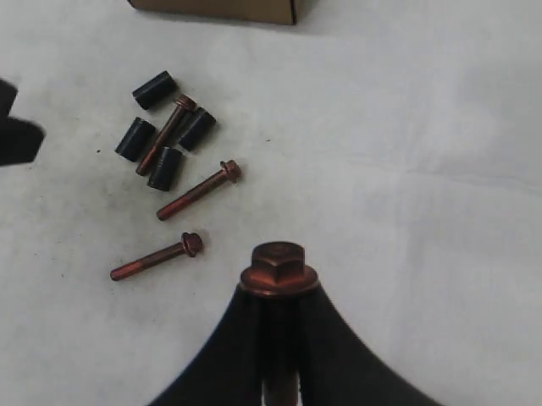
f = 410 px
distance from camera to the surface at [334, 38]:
34cm
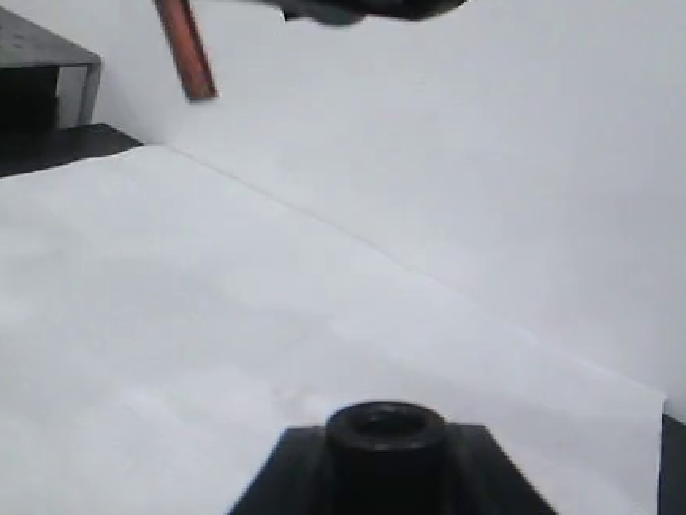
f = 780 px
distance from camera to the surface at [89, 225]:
68cm
